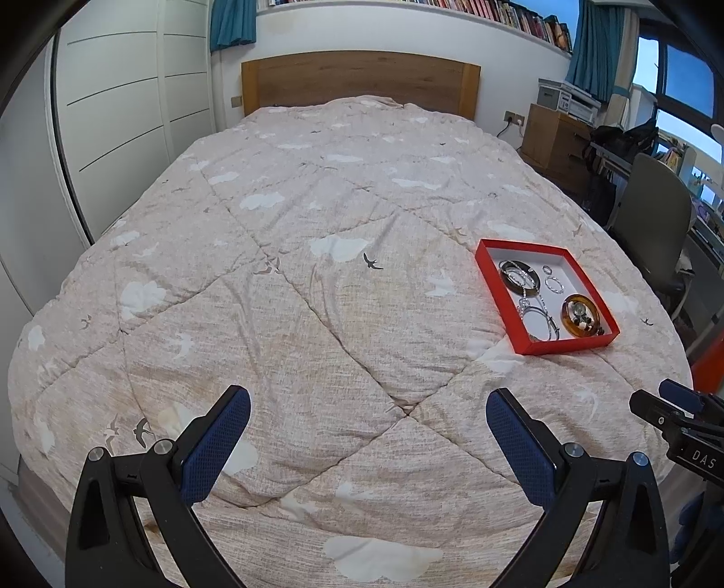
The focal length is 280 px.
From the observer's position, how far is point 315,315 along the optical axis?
344 millimetres

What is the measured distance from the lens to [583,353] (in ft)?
1.02

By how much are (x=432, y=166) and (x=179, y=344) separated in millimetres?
819

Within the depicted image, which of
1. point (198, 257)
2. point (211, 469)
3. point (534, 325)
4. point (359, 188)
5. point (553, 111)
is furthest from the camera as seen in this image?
point (553, 111)

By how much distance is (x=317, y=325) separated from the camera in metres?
0.34

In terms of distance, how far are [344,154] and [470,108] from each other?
129.8 centimetres

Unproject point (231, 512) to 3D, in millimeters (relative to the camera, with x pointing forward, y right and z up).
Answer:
(185, -128, -190)

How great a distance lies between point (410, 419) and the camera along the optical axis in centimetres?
26.4

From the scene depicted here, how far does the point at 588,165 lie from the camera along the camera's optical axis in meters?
1.20

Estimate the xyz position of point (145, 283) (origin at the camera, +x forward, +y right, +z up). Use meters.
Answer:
(0.355, -0.371, 0.041)

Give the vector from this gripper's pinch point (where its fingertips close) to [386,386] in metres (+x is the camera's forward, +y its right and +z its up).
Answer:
(0.157, 0.019, -0.048)

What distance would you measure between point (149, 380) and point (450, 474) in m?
0.36

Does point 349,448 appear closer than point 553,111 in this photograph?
Yes

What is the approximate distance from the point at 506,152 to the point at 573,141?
835mm

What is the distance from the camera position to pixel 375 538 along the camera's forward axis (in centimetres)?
18.6

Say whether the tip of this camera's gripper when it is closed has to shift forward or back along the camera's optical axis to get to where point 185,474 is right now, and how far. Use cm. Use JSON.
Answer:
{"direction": "back", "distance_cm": 7.7}

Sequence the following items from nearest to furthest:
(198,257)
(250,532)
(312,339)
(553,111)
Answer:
(250,532) < (312,339) < (198,257) < (553,111)

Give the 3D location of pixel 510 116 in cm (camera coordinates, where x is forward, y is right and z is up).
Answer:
(148.1, 103.1, 139.3)

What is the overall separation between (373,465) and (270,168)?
30.37 inches

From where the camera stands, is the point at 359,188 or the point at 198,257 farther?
the point at 359,188

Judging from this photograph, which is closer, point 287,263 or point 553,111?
point 287,263

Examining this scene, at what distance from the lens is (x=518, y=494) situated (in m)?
0.20

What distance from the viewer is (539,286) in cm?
40.7

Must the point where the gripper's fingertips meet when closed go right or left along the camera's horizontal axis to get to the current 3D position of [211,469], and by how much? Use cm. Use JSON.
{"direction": "left", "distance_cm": 4.9}

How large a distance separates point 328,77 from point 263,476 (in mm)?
1957

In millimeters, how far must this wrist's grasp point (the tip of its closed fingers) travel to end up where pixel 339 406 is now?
157

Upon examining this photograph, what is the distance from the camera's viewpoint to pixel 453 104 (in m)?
1.42
